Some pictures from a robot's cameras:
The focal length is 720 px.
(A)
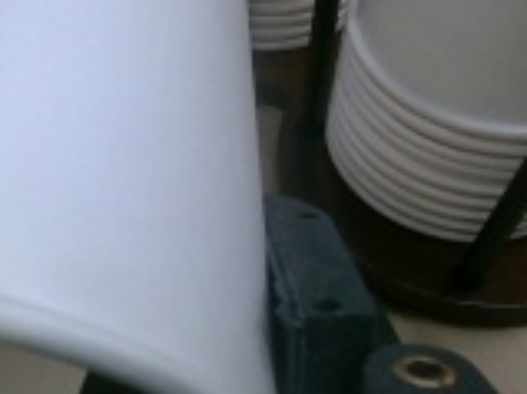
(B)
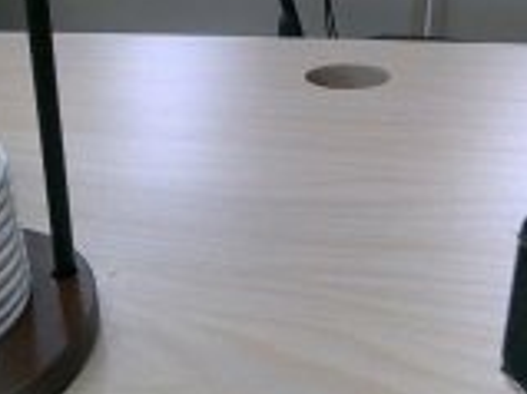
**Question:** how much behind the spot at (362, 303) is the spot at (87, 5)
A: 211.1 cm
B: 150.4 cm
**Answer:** B

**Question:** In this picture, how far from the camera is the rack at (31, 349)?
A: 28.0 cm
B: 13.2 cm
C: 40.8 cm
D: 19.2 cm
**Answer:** D

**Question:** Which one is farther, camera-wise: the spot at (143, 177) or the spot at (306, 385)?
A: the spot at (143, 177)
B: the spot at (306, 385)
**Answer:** A

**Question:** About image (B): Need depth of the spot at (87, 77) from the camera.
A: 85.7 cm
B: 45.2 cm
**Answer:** B

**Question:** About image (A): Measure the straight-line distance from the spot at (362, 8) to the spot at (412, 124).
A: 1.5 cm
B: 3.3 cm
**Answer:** B

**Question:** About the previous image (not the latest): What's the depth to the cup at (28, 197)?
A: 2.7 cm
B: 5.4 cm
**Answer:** B

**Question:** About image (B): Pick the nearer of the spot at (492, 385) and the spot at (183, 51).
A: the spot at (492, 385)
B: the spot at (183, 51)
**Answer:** A

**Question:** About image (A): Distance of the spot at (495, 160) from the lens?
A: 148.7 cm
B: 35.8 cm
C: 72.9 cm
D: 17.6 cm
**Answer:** D

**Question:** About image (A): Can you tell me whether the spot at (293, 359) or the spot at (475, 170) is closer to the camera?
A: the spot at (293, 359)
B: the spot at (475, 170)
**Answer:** A

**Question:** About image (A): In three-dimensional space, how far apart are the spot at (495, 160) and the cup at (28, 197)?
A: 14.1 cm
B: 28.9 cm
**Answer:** A

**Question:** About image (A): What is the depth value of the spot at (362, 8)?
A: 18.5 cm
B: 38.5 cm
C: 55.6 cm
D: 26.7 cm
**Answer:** A

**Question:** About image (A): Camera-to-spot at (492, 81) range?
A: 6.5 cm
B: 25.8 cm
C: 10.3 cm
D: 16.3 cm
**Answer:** D

